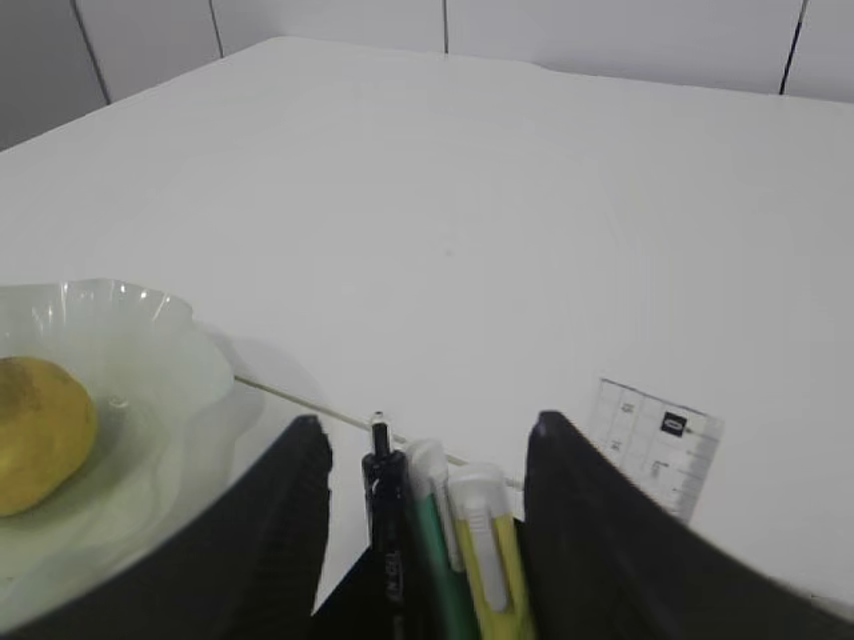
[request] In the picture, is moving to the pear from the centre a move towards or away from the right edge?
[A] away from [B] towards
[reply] A
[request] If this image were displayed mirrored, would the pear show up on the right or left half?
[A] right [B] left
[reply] A
